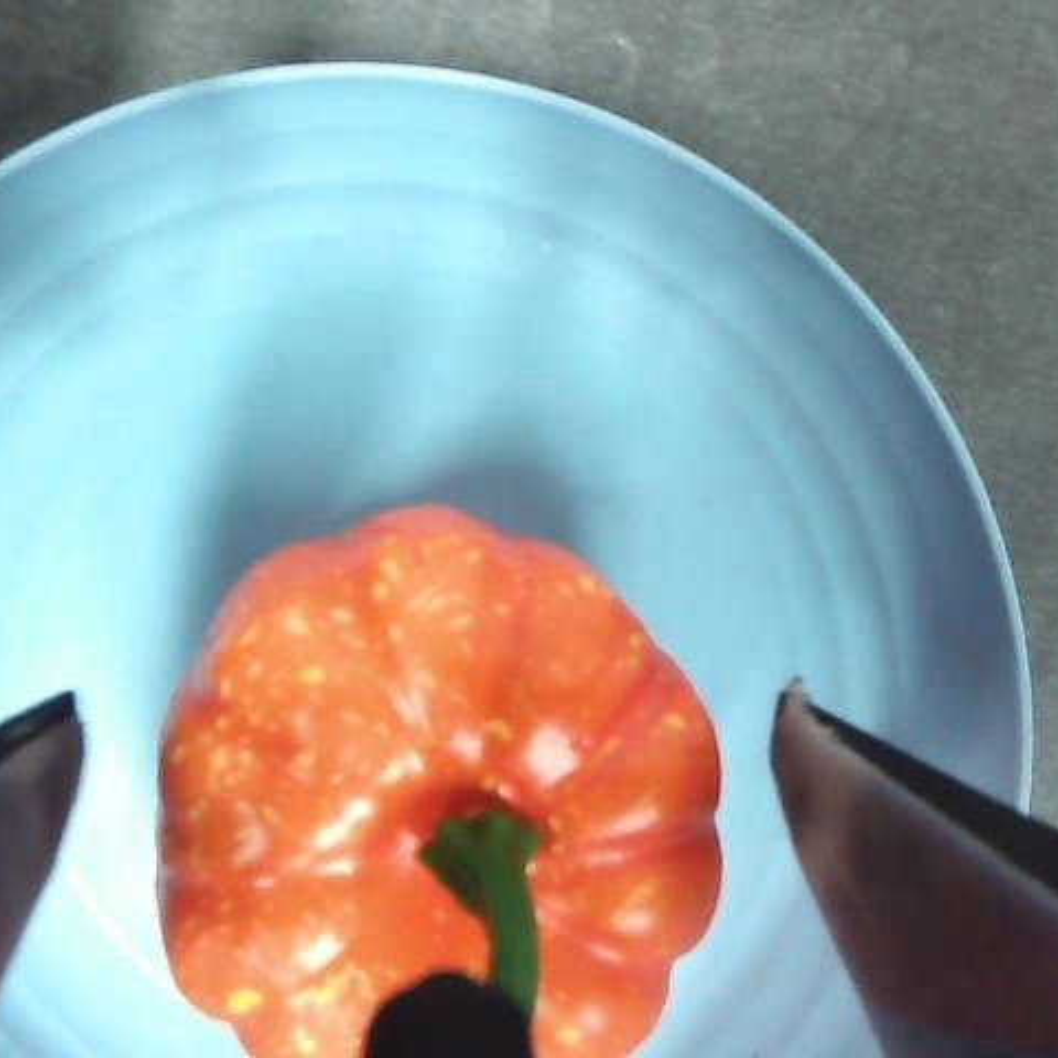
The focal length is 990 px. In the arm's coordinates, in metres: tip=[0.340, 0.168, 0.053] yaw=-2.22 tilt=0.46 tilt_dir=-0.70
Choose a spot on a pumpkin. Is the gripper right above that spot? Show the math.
Pumpkin: pixel (437, 783)
Where the gripper would land: (431, 718)
Gap right in the picture ~ 0.000 m
Gap up in the picture ~ -0.005 m
Picture right, in the arm's axes = (cos(yaw), sin(yaw)) = (cos(-2.22), sin(-2.22)) = (-0.605, -0.797)
Picture up, in the arm's axes = (-sin(yaw), cos(yaw)) = (0.797, -0.605)
Move = gap right * picture right + gap up * picture up = 0.000 * (-0.605, -0.797) + (-0.005) * (0.797, -0.605) = (-0.004, 0.003) m
New position = tip + move = (0.340, 0.168) + (-0.004, 0.003) = (0.336, 0.171) m
Length of the move = sqrt((-0.004)**2 + 0.003**2) = 0.005 m
Lined up (within 0.02 m)? 0.005 < 0.02, so yes
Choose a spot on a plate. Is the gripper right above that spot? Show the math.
Plate: pixel (373, 333)
Where the gripper would land: (431, 718)
Gap right in the picture ~ -0.010 m
Gap up in the picture ~ 0.063 m
Picture right, in the arm's axes = (cos(yaw), sin(yaw)) = (cos(-2.22), sin(-2.22)) = (-0.605, -0.797)
Picture up, in the arm's axes = (-sin(yaw), cos(yaw)) = (0.797, -0.605)
Move = gap right * picture right + gap up * picture up = -0.010 * (-0.605, -0.797) + 0.063 * (0.797, -0.605) = (0.056, -0.030) m
New position = tip + move = (0.340, 0.168) + (0.056, -0.030) = (0.396, 0.138) m
Length of the move = sqrt(0.056**2 + (-0.030)**2) = 0.064 m
Lined up (within 0.02 m)? 0.064 >= 0.02, so no
